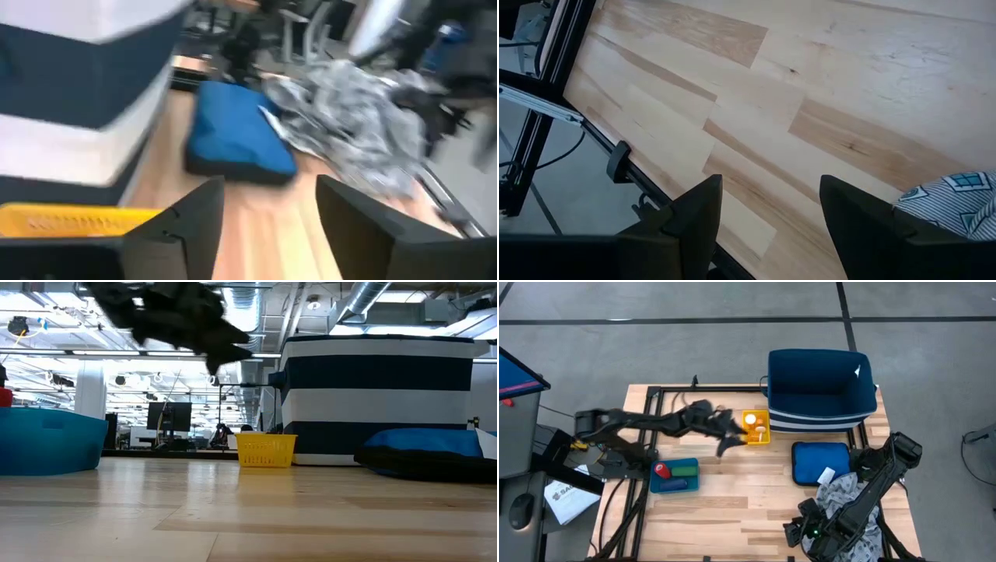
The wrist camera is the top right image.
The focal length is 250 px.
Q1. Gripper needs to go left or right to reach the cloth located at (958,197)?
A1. right

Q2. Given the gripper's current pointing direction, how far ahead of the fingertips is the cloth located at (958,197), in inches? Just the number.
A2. 1.2

